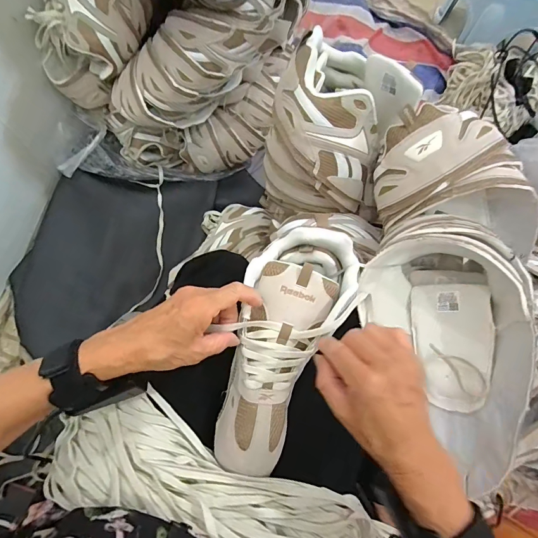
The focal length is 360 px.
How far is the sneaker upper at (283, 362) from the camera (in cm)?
38.5
